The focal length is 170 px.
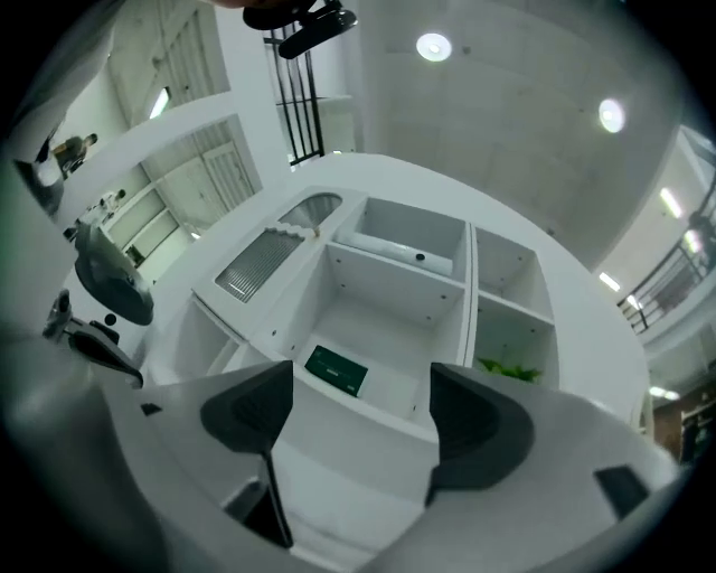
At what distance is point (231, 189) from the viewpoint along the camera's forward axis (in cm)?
196.8

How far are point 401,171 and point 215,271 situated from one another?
1856 mm

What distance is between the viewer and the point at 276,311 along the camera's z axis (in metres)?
0.365

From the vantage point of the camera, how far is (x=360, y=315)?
59.6cm

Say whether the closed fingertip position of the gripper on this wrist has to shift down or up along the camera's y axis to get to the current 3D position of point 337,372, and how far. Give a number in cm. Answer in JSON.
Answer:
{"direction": "down", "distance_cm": 17.5}

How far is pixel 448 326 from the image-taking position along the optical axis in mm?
397

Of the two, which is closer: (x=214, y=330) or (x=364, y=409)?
(x=364, y=409)

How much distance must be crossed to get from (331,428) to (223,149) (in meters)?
2.925

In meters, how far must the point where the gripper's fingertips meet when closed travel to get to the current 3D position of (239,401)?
0.073

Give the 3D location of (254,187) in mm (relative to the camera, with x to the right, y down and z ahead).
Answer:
(-1150, -1082, 1556)

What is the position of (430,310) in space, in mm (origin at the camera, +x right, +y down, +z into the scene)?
(220, 79, 487)

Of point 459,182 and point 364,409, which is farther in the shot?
point 459,182

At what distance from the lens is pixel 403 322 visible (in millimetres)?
569

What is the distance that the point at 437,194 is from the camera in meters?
1.219

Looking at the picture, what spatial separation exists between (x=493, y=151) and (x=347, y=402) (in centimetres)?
457.9

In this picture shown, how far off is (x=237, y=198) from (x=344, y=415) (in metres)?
3.009

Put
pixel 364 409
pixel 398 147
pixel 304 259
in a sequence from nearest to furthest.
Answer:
pixel 364 409
pixel 304 259
pixel 398 147

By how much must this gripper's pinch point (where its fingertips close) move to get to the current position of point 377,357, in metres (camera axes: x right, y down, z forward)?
(0.069, 0.178, 0.400)

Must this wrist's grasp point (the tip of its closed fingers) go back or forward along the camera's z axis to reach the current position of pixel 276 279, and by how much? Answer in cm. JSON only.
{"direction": "forward", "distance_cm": 27.8}

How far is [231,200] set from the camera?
2.087 meters

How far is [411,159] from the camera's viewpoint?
3450 mm

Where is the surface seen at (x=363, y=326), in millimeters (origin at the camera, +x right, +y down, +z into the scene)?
(18, 144, 571)

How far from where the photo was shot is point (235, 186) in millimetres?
1923

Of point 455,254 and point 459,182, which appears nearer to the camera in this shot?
point 455,254

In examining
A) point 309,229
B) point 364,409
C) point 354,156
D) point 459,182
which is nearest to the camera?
point 364,409

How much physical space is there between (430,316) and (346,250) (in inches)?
13.01

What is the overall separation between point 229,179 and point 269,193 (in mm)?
1267
